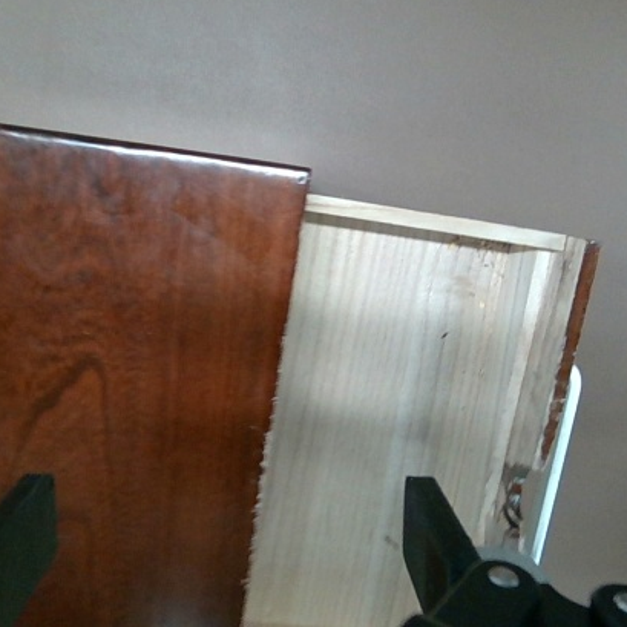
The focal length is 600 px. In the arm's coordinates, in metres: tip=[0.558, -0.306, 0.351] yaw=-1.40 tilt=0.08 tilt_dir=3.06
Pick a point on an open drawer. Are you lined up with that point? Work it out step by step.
Open drawer: pixel (402, 399)
Where the gripper would land: (254, 338)
Error right in the image ≈ 0.097 m
Error up in the image ≈ -0.073 m
Image right, in the arm's axes = (cos(yaw), sin(yaw)) = (cos(-1.40), sin(-1.40)) = (0.170, -0.985)
Image up, in the arm's axes = (-sin(yaw), cos(yaw)) = (0.985, 0.170)
Move = error right · image right + error up · image up = 0.097 · (0.170, -0.985) + (-0.073) · (0.985, 0.170) = (-0.055, -0.108) m
New position = tip + move = (0.558, -0.306) + (-0.055, -0.108) = (0.503, -0.414) m
Distance to move = √((-0.055)² + (-0.108)²) = 0.121 m
Lined up (within 0.02 m)? 0.121 ≥ 0.02, so no
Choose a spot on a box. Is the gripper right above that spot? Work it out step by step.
Box: pixel (36, 382)
Where the gripper would land: (254, 338)
Error right in the image ≈ -0.117 m
Error up in the image ≈ -0.021 m
Image right, in the arm's axes = (cos(yaw), sin(yaw)) = (cos(-1.40), sin(-1.40)) = (0.170, -0.985)
Image up, in the arm's axes = (-sin(yaw), cos(yaw)) = (0.985, 0.170)
Move = error right · image right + error up · image up = -0.117 · (0.170, -0.985) + (-0.021) · (0.985, 0.170) = (-0.041, 0.112) m
New position = tip + move = (0.558, -0.306) + (-0.041, 0.112) = (0.517, -0.194) m
Distance to move = √((-0.041)² + 0.112²) = 0.119 m
Lined up (within 0.02 m)? 0.119 ≥ 0.02, so no
